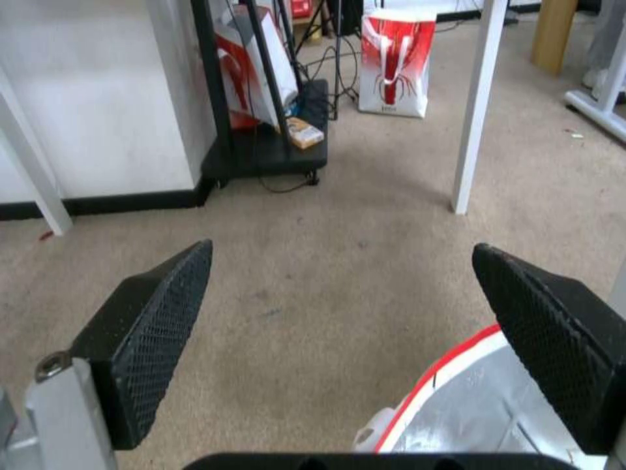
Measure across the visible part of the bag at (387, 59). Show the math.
Physical size: about 26.2 cm
Endpoints: (361, 57), (428, 64)
Apparent size = sqrt((428 - 361)^2 + (64 - 57)^2) = 67 px
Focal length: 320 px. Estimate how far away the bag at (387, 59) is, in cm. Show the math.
Distance from the camera = focal length * physical size / apparent size = 320 * 26.2 / 67 = 125.1 cm
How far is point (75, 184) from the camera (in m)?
0.972
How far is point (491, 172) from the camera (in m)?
1.005
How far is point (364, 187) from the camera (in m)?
1.004
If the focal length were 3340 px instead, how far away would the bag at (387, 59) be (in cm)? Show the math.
Distance from the camera = focal length * physical size / apparent size = 3340 * 26.2 / 67 = 1306.1 cm
